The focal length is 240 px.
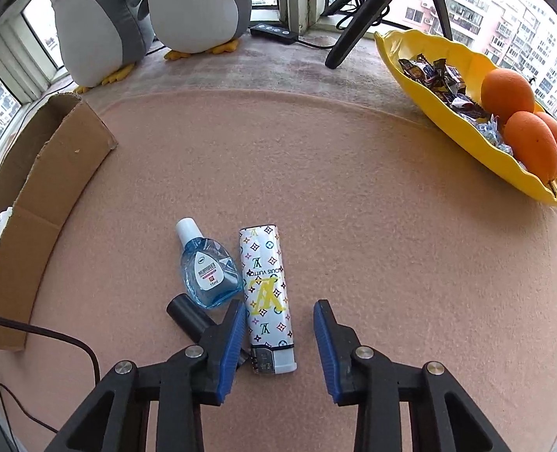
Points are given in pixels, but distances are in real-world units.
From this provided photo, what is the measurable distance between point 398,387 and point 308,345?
6.8 centimetres

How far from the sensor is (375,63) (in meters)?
0.216

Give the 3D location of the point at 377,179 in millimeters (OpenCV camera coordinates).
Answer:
(69, -33, 155)

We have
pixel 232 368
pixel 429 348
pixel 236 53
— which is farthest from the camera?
pixel 236 53

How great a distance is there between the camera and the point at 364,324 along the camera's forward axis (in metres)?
0.122

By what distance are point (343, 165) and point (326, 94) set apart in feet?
0.278

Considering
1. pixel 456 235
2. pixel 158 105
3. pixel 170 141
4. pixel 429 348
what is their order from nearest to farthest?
pixel 429 348, pixel 456 235, pixel 170 141, pixel 158 105

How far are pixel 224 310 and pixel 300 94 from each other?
0.185 metres

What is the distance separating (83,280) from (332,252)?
18.9 cm

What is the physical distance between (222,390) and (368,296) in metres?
0.097

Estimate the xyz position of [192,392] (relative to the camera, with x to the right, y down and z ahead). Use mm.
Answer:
(-26, 50, 57)

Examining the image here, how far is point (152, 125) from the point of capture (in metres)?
0.193

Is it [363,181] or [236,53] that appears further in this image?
[236,53]

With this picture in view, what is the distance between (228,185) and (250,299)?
7.9 cm

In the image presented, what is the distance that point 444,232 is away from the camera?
0.138 m

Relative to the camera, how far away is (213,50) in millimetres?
235

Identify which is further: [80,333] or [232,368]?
[80,333]

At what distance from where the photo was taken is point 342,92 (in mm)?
193

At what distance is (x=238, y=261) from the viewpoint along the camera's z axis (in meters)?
0.140

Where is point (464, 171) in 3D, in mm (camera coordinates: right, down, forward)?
(157, -50, 156)

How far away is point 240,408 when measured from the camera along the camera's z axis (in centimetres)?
10.8

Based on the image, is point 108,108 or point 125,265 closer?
point 125,265

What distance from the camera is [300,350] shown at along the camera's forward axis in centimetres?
11.9
